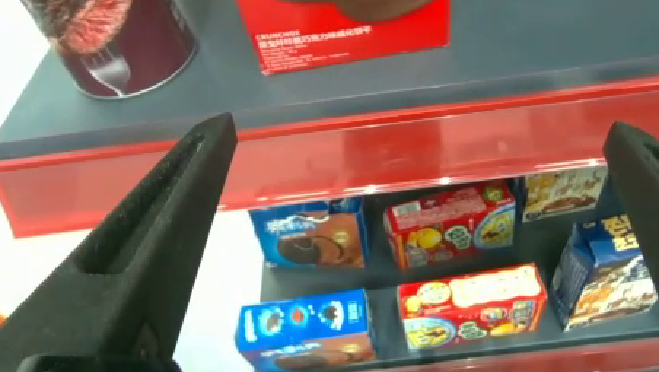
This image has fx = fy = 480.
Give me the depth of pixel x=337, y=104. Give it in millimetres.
The camera is 210 mm from pixel x=337, y=104.
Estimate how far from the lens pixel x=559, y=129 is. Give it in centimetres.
Close to 19.7 cm.
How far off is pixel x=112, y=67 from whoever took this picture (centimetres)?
The camera is 22.7 cm from pixel x=112, y=67.
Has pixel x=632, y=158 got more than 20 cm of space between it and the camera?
No
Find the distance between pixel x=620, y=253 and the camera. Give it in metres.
The depth is 0.394 m.
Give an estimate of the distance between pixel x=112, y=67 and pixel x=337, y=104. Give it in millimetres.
Approximately 106 mm.
